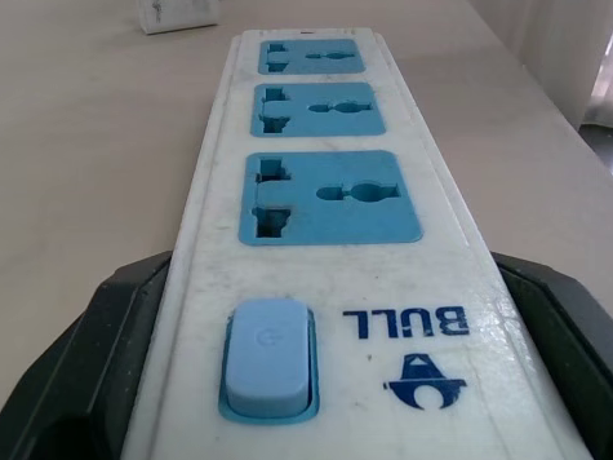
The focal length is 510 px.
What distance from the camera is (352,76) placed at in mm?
157

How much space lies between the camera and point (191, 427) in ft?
0.204

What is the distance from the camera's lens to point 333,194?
108mm

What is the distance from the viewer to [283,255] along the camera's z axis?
87mm

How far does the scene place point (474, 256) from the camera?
0.089 m

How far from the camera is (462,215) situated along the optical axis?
100 mm

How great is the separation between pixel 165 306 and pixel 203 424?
2.1 cm

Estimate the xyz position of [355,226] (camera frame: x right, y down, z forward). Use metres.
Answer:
(0.009, -0.001, 0.095)

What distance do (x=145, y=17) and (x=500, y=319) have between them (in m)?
0.258

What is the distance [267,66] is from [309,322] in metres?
0.113

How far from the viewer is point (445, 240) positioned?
0.092m

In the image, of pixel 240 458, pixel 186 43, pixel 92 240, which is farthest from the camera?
pixel 186 43

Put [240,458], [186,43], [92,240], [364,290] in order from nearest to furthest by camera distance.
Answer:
[240,458], [364,290], [92,240], [186,43]

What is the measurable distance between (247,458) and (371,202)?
0.187ft

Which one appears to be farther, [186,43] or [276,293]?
[186,43]

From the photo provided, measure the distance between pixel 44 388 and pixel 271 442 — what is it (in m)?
0.028

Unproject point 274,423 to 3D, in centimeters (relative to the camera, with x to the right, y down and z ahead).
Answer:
(-0.4, 2.4, 6.3)

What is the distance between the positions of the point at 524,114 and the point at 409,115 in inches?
3.94

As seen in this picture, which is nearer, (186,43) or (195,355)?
(195,355)

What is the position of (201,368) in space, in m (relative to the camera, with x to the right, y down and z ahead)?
(-0.014, 0.019, 0.068)

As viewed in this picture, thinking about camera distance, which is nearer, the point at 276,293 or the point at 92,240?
the point at 276,293

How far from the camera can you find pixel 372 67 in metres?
0.164

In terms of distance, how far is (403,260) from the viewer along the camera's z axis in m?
0.087
